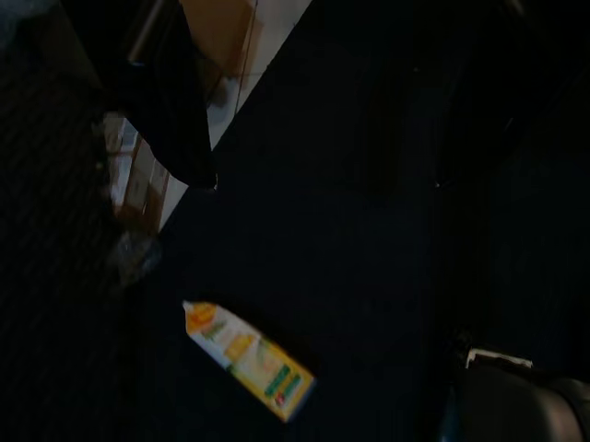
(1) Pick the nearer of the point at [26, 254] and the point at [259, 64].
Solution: the point at [26, 254]
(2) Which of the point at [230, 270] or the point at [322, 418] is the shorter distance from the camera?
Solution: the point at [322, 418]
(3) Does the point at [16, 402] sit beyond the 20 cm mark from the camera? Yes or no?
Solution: yes
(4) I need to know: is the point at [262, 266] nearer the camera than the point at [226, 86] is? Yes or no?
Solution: yes
